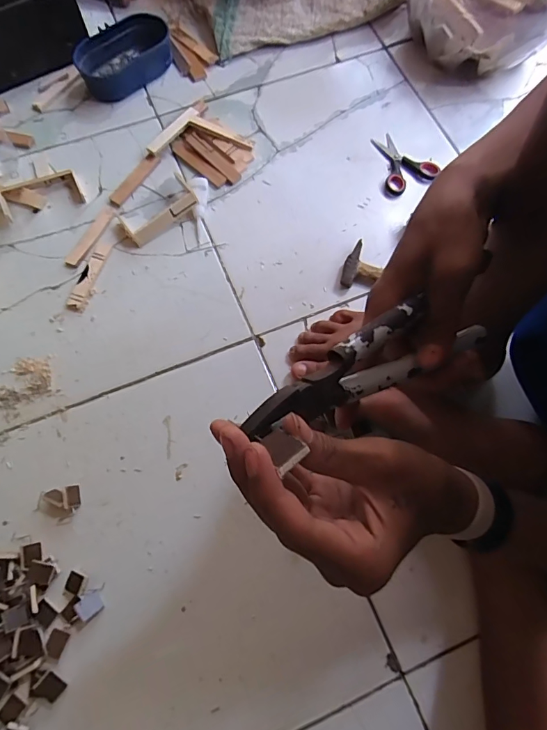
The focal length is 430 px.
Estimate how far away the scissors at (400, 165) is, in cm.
63.5
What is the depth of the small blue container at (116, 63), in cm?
66.3
